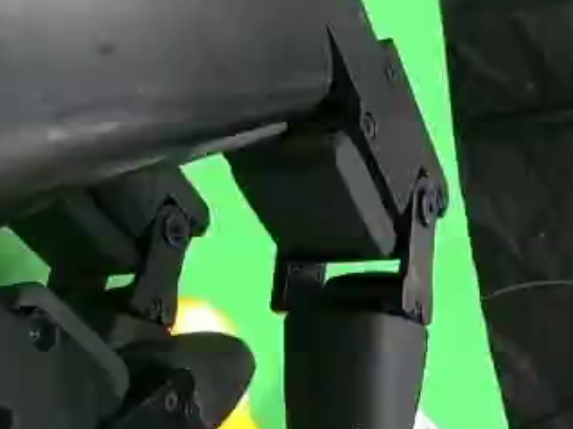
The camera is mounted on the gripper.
Relative to the camera, pixel (279, 406) sits at a depth of 28.8 centimetres.
The distance from pixel (279, 406) to the black curtain located at (534, 187) is 75.3 centimetres.
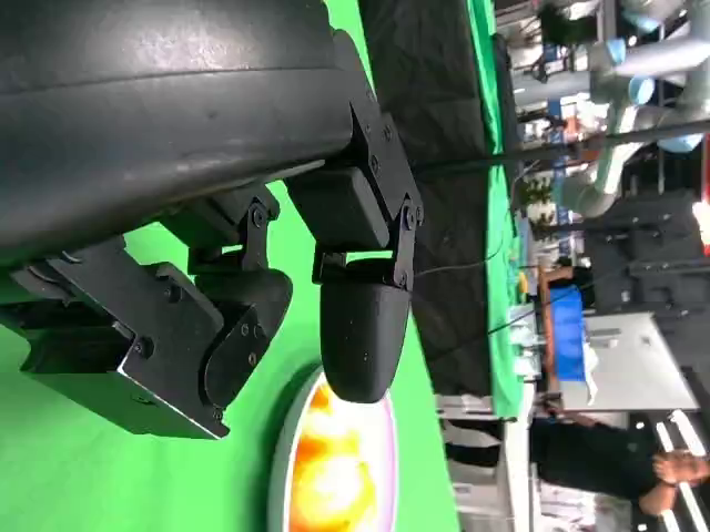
Relative to the camera, the person located at (598, 454) sits at a depth of 221.9 centimetres.
The distance from pixel (244, 484) to the person located at (598, 454) is 249.4 centimetres.
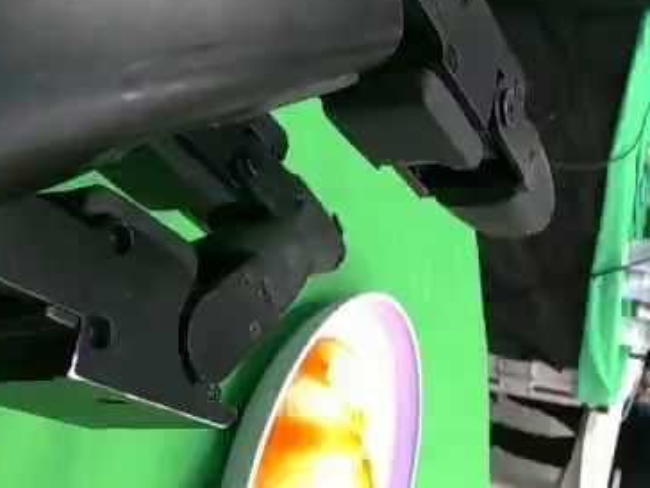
Relative to the camera, pixel (474, 472) sits at a depth of 67.8 centimetres.
The distance from pixel (591, 449) to pixel (474, 472) is 77.8 centimetres.
